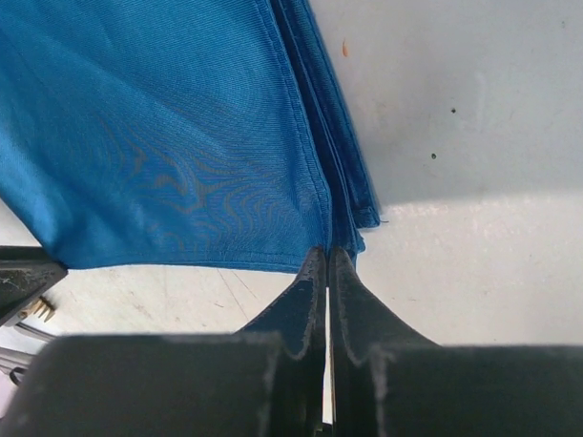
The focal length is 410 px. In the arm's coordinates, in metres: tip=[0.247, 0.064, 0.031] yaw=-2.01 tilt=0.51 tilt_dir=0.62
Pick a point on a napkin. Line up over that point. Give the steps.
Napkin: at (135, 122)
Where the gripper would land: (346, 228)
Offset right in the image ≈ -0.106 m
Offset up in the image ≈ 0.022 m
Image right, in the arm's axes = (cos(yaw), sin(yaw)) = (cos(-2.01), sin(-2.01)) = (-0.425, -0.905)
Image up, in the arm's axes = (-sin(yaw), cos(yaw)) = (0.905, -0.425)
Move = offset right · image right + offset up · image up = -0.106 · (-0.425, -0.905) + 0.022 · (0.905, -0.425) = (0.065, 0.087) m
Goal = tip + move = (0.247, 0.064) + (0.065, 0.087) = (0.312, 0.151) m
Length of the move = √(0.065² + 0.087²) = 0.109 m
Lined up to begin with (within 0.02 m)? 0.109 ≥ 0.02, so no
